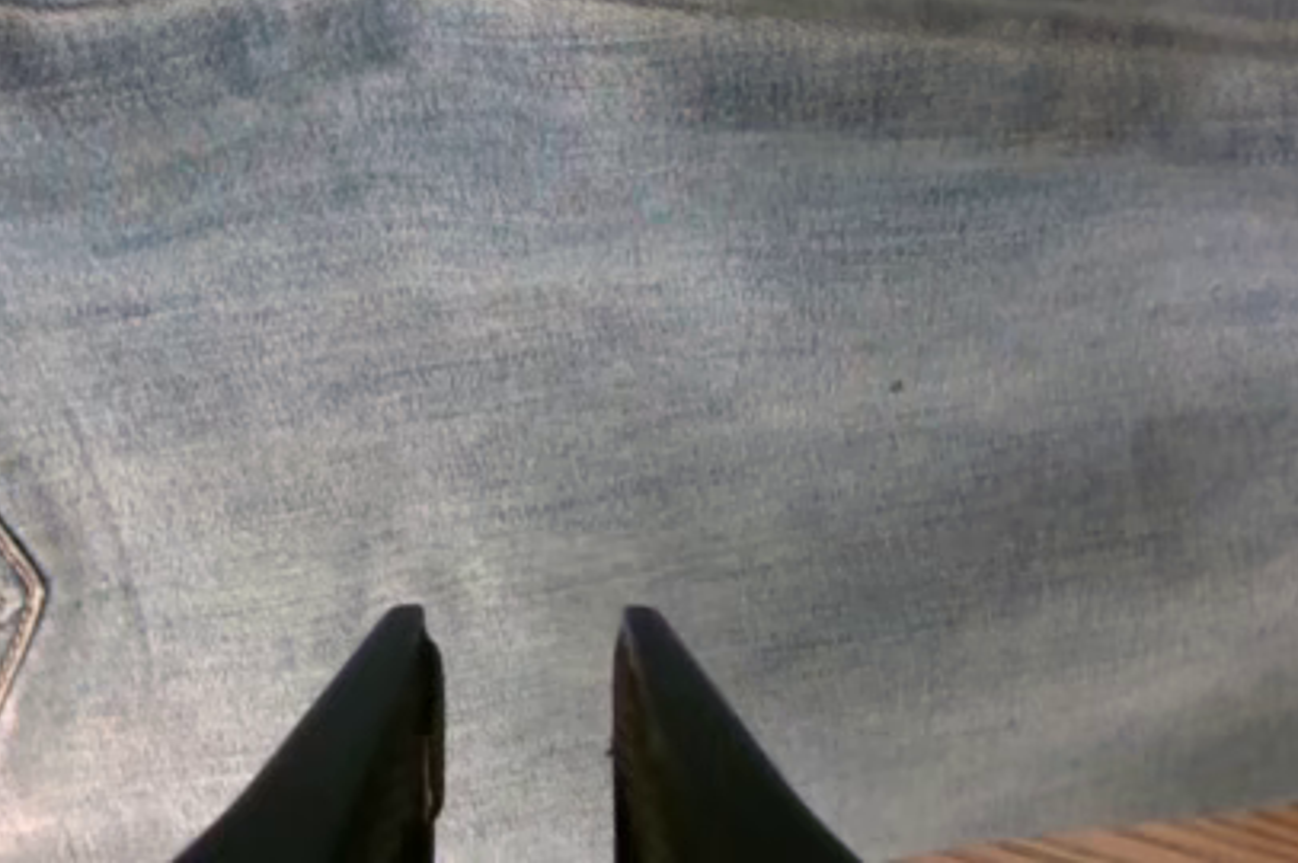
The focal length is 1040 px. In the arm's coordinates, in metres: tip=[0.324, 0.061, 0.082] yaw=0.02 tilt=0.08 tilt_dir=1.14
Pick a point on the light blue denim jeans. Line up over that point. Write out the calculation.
Light blue denim jeans: at (525, 171)
Where the gripper would land: (510, 286)
Error right in the picture ≈ 0.002 m
Error up in the picture ≈ 0.020 m
Picture right, in the arm's axes = (cos(yaw), sin(yaw)) = (cos(0.02), sin(0.02)) = (1.000, 0.020)
Picture up, in the arm's axes = (-sin(yaw), cos(yaw)) = (-0.020, 1.000)
Move = error right × picture right + error up × picture up = 0.002 × (1.000, 0.020) + 0.020 × (-0.020, 1.000) = (0.002, 0.020) m
Target = tip + move = (0.324, 0.061) + (0.002, 0.020) = (0.326, 0.081) m
Distance to move = √(0.002² + 0.020²) = 0.02010 m
Lined up to begin with (within 0.02 m)? 0.02010 ≥ 0.02, so no
